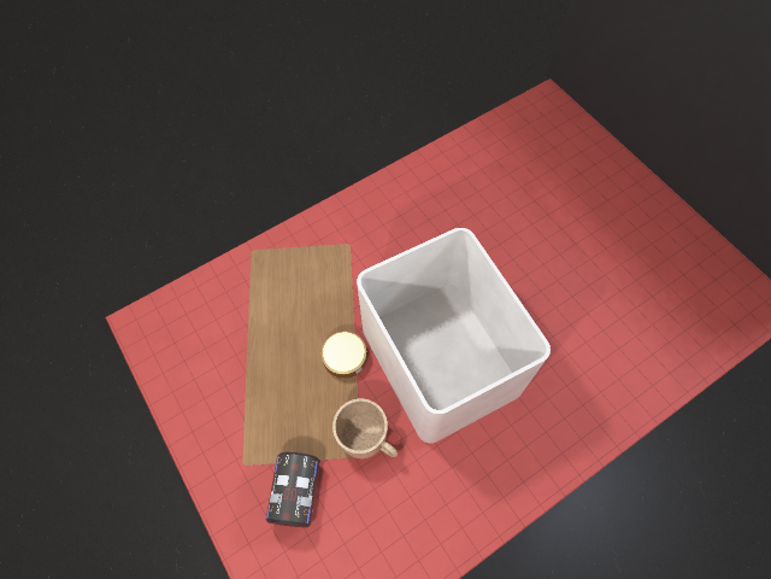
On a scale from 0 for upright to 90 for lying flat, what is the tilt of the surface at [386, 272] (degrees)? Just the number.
0

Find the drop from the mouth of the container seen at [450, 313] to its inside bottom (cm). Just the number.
20.5

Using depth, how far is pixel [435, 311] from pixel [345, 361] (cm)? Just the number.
20.9

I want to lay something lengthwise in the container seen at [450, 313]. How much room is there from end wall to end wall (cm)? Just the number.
25.7

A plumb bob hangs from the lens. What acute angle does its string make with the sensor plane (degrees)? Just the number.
64

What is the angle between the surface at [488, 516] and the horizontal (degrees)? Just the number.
0

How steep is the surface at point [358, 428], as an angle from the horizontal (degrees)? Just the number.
0

